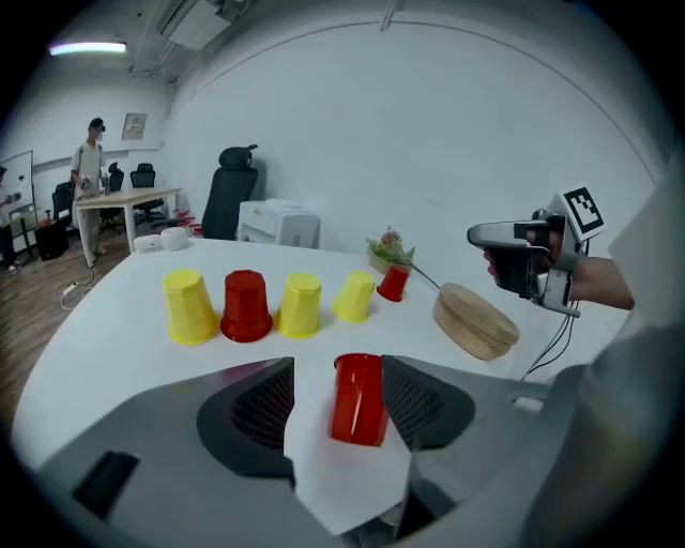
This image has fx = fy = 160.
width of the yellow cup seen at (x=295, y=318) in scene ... 5.0cm
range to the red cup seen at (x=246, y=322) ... 17.8cm
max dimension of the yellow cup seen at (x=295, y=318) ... 9.1cm
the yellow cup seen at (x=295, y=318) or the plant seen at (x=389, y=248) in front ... The yellow cup
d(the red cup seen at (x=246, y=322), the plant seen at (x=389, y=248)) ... 48.4cm
